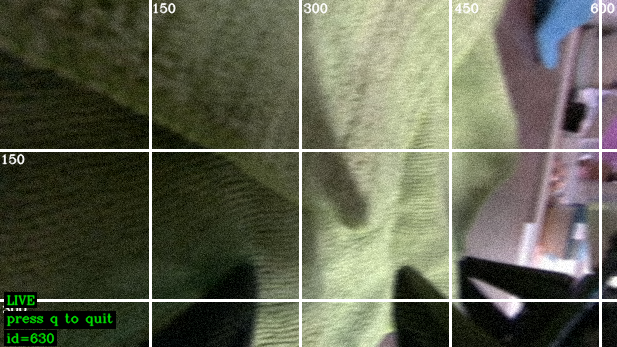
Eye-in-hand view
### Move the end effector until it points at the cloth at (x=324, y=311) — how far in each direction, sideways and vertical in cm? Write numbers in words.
right: zero centimetres; down: three centimetres

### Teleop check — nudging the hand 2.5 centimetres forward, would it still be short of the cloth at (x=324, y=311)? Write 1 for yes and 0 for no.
0

